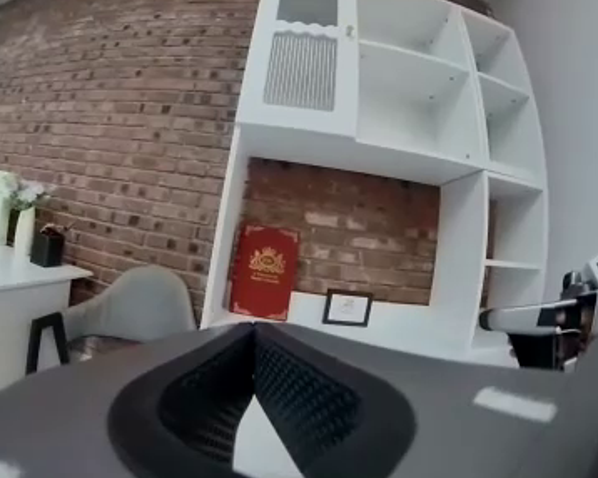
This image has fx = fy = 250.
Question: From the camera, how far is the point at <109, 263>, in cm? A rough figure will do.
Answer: 82 centimeters

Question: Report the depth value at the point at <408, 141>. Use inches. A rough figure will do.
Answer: 34 inches

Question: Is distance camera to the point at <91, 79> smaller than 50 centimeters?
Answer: nope

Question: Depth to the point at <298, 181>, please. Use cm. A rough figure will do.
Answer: 90 centimeters

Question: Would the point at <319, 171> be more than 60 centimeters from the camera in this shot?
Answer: yep

